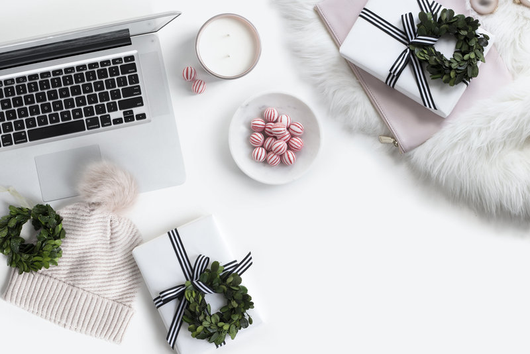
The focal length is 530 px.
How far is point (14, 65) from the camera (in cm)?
83.4
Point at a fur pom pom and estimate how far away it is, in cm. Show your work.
Location: (108, 187)
Endpoints: (81, 177), (136, 197)
Size in pixels = sqrt((136 - 81)^2 + (197 - 177)^2) = 59 px
True size ≈ 9.1 cm
Depth = focal length * true size / size in pixels = 530 * 9.1 / 59 = 81.7 cm
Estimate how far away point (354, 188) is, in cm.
88.3
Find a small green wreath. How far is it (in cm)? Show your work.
Location: (226, 313)
Endpoints: (208, 341), (222, 267)
Size in pixels = sqrt((222 - 208)^2 + (341 - 267)^2) = 75 px
True size ≈ 11.5 cm
Depth = focal length * true size / size in pixels = 530 * 11.5 / 75 = 81.3 cm
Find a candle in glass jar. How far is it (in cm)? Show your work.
Location: (228, 46)
Endpoints: (207, 20), (248, 71)
Size in pixels = sqrt((248 - 207)^2 + (71 - 20)^2) = 65 px
True size ≈ 10.2 cm
Depth = focal length * true size / size in pixels = 530 * 10.2 / 65 = 83.2 cm
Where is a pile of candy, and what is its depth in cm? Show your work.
Location: (275, 138)
Endpoints: (263, 111), (290, 164)
Size in pixels = sqrt((290 - 263)^2 + (164 - 111)^2) = 59 px
True size ≈ 9.4 cm
Depth = focal length * true size / size in pixels = 530 * 9.4 / 59 = 84.4 cm
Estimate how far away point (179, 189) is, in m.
0.870
